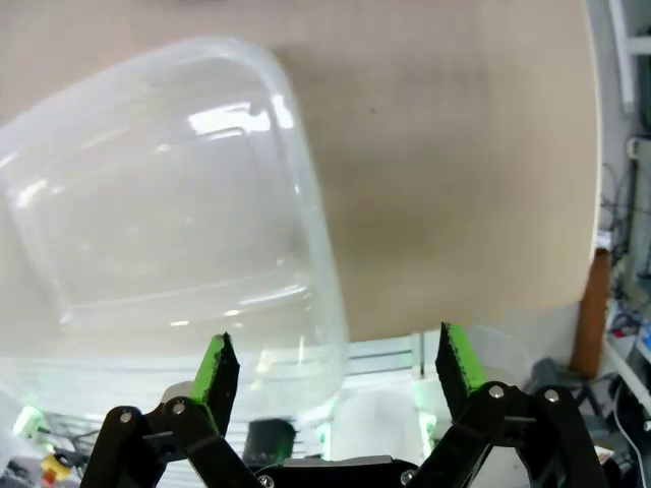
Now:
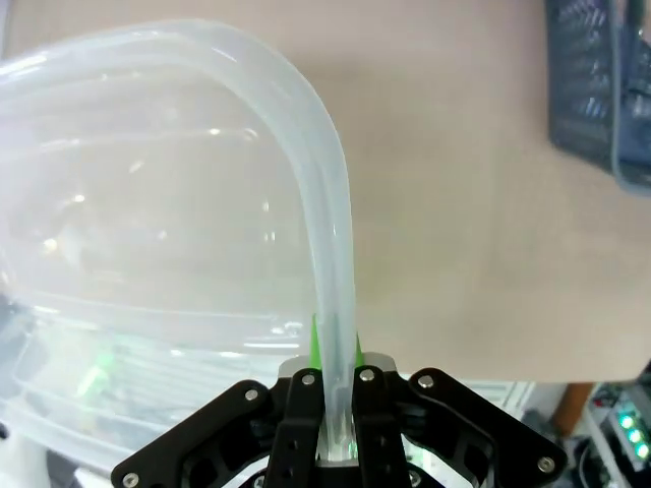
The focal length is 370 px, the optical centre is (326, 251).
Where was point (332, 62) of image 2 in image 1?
out of view
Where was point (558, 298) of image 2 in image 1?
[320, 198]
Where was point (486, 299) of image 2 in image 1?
[205, 230]
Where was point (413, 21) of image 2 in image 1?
out of view
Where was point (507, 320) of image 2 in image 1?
[253, 253]
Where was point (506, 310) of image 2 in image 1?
[242, 239]
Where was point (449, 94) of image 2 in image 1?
[70, 21]
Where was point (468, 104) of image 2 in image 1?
[88, 18]
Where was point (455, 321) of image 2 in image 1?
[185, 271]
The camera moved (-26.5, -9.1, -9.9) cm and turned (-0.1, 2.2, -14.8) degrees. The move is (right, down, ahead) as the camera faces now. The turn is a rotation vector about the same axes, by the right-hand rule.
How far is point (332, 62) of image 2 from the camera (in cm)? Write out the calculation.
Match in image 1: out of view, so can't triangulate
Depth ~ 29.4 cm
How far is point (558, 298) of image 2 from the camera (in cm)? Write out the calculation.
Match in image 1: (320, 198)
Lens distortion: too large to triangulate
Depth ~ 35.7 cm
